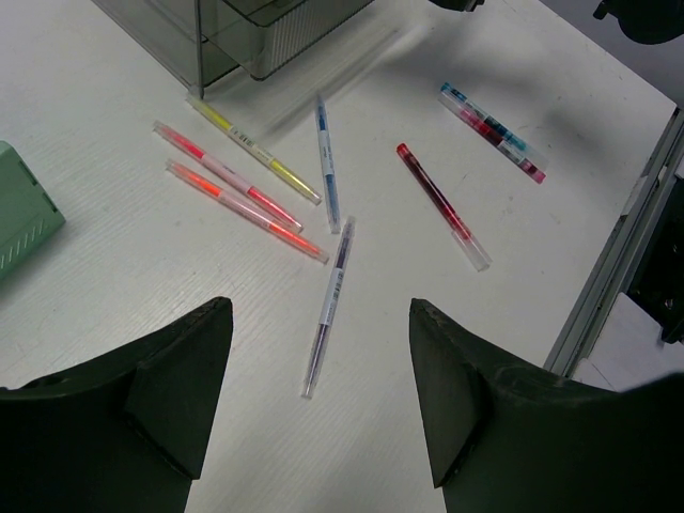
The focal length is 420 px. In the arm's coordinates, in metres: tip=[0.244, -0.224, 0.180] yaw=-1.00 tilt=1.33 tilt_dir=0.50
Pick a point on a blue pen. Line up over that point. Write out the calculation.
Blue pen: at (322, 118)
Spot straight below the gripper: (267, 383)
Gap right in the picture ≈ 0.034 m
Gap up in the picture ≈ 0.246 m
Picture right, in the arm's axes = (cos(yaw), sin(yaw)) = (cos(-1.00), sin(-1.00)) = (0.540, -0.841)
Picture up, in the arm's axes = (-sin(yaw), cos(yaw)) = (0.841, 0.540)
Move = gap right · picture right + gap up · picture up = 0.034 · (0.540, -0.841) + 0.246 · (0.841, 0.540) = (0.225, 0.104) m
Target = tip + move = (0.244, -0.224) + (0.225, 0.104) = (0.469, -0.120) m
Length of the move = √(0.225² + 0.104²) = 0.248 m
Already lined up (within 0.02 m)? 0.248 ≥ 0.02, so no
